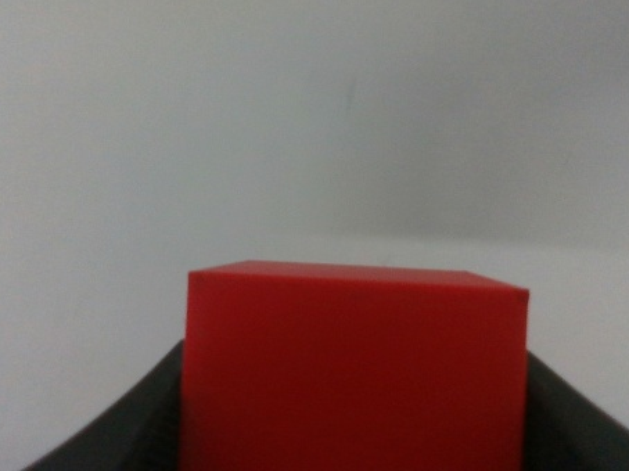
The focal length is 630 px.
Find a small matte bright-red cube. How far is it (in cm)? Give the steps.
Location: (355, 373)
Edges: (183, 366), (525, 366)
Span in the image = 525 - 183 = 342 px
True span ≈ 5.3 cm
Distance = focal length · true span / span in the image = 630 · 5.3 / 342 = 9.8 cm
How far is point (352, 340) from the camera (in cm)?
9.5
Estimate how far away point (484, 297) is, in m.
0.10
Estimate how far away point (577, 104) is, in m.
0.20
